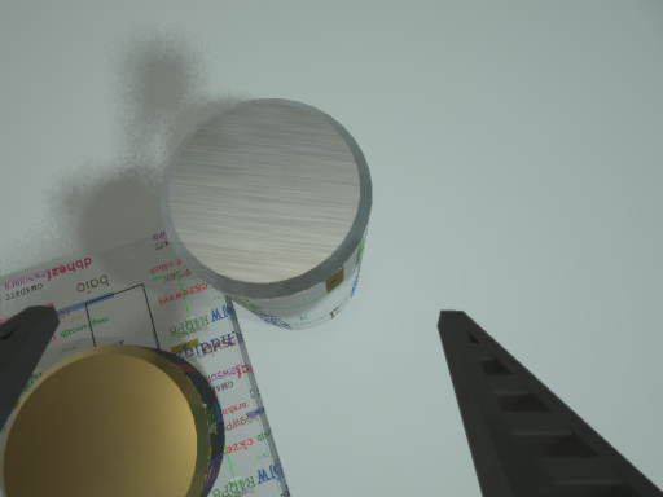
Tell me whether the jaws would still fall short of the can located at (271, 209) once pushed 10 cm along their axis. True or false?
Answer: false
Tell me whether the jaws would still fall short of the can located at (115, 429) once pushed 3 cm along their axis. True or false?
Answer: true
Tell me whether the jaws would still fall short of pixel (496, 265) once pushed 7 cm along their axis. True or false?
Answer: true
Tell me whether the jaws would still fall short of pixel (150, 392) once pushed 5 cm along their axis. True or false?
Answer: true
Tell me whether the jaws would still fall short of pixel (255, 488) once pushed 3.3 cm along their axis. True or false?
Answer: true
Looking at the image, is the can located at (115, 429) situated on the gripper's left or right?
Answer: left
